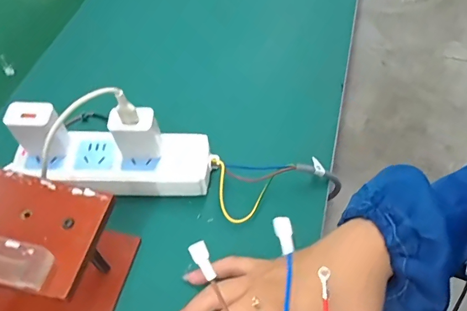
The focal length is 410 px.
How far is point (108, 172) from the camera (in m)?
0.36
